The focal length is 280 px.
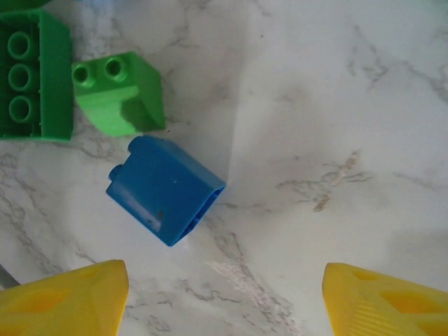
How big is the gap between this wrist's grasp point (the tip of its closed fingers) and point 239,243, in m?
0.049

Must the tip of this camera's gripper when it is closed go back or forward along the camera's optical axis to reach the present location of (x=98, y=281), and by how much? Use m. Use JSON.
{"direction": "back", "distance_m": 0.018}

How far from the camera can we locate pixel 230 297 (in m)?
0.143

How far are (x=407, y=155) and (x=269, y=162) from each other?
0.064 meters

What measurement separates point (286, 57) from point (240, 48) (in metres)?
0.024

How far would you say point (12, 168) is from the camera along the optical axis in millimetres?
166

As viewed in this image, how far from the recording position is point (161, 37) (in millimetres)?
147

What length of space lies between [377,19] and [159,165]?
0.396 ft

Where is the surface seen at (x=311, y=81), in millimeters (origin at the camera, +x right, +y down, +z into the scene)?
(43, -43, 133)

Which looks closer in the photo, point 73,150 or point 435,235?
point 435,235

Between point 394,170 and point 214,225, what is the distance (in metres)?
0.091

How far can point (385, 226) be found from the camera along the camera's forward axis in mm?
129

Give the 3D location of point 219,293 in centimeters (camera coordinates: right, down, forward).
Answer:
(-0.2, 6.4, 14.4)

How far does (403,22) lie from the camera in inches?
4.93

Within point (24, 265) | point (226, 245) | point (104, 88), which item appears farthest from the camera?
point (24, 265)

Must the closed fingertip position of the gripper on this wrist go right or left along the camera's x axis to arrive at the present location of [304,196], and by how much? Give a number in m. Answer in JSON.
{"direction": "right", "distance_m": 0.039}

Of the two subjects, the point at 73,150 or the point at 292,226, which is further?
the point at 73,150

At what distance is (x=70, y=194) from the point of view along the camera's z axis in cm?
15.9

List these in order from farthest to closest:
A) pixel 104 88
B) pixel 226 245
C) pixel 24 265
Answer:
pixel 24 265 → pixel 226 245 → pixel 104 88

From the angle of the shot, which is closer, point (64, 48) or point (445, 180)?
point (445, 180)

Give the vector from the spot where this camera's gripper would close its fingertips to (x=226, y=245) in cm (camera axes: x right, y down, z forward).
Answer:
(0.1, 0.3, 5.0)

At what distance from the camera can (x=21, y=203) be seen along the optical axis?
16.5cm

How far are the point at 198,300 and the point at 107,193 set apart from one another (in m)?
0.075

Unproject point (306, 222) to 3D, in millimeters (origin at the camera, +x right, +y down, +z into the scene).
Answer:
(41, 26, 135)

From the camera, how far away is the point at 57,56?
0.143m

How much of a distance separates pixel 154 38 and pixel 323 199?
12.2cm

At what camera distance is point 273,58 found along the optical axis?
0.136 metres
